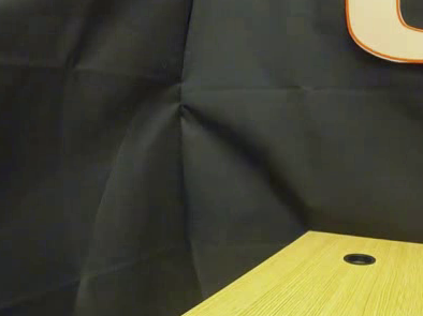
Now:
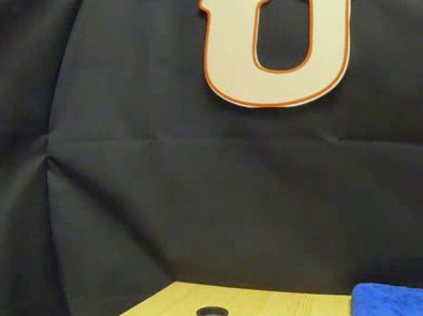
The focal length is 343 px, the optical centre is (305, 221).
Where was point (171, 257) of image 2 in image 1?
[311, 205]
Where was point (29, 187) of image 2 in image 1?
[163, 134]
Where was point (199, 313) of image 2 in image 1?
[346, 259]
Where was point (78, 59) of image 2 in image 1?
[208, 11]
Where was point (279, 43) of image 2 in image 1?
[422, 5]
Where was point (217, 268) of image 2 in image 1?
[358, 216]
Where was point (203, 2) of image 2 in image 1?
out of view
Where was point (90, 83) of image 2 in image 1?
[225, 33]
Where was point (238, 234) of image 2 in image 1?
[385, 185]
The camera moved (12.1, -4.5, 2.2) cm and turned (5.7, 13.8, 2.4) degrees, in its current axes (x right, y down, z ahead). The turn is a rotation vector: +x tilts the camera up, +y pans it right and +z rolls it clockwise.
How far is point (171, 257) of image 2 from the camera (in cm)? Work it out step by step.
Match in image 1: (311, 205)
Lens distortion: too large to triangulate
Estimated depth ≈ 67.1 cm
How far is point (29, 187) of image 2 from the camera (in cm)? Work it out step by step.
Match in image 1: (163, 134)
Lens distortion: too large to triangulate
Estimated depth ≈ 51.4 cm
